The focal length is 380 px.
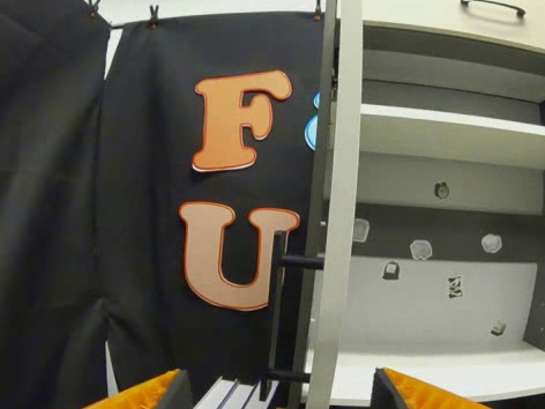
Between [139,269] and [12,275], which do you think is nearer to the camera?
[12,275]

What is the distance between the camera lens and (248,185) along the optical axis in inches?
38.87

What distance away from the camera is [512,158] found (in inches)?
25.16

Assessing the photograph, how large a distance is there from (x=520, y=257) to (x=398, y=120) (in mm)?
533

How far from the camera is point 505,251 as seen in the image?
71.9 centimetres

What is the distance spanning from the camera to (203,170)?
101.9cm

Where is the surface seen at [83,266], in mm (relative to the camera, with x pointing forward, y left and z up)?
(984, 561, -211)

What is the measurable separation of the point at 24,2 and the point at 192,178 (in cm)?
75.0

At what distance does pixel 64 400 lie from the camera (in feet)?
2.730

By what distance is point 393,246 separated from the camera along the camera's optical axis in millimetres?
750

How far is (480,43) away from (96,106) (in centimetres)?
107.1

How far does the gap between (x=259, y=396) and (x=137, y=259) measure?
0.636 m

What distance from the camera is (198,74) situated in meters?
1.048

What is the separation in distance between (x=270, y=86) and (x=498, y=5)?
26.56 inches

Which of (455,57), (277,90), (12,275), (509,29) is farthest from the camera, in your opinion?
(277,90)

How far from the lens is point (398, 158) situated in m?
0.754

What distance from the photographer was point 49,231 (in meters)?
0.866

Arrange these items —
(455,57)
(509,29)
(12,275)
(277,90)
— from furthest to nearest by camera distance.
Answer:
(277,90) → (12,275) → (455,57) → (509,29)

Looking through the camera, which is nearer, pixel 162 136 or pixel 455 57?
pixel 455 57

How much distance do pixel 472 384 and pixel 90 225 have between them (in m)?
1.077

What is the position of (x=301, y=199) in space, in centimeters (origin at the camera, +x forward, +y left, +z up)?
(94.9, -7.6, 1.5)

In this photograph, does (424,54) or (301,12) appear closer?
(424,54)

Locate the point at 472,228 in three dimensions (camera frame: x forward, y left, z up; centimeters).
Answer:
(73.2, -44.3, -6.3)
